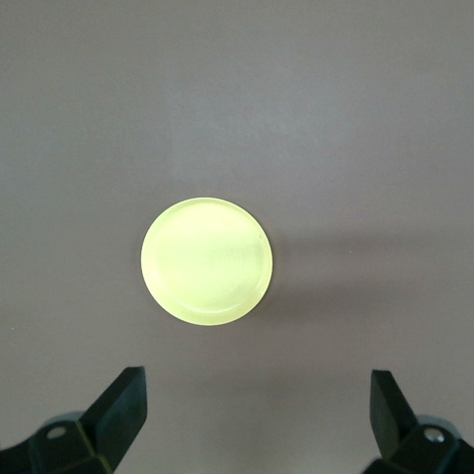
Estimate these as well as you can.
Q1. How far do the fingertips need to slide left or right to match up with the yellow plate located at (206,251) in cm? Answer in a sentence.
A1. The lateral move that lines the hand up with the yellow plate is 10.1 cm to the left.

Q2. Would moving the gripper 21 cm in its pointing direction leave it still before the yellow plate? Yes or no?
A2. Yes.

